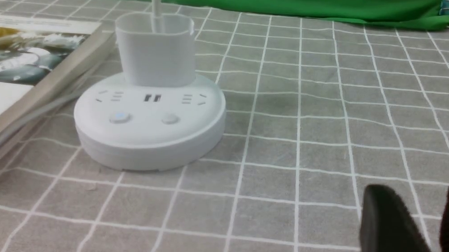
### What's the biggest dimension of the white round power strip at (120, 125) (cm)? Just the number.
12.7

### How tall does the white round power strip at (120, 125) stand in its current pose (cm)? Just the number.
3.2

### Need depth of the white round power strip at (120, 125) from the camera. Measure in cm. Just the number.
34.4

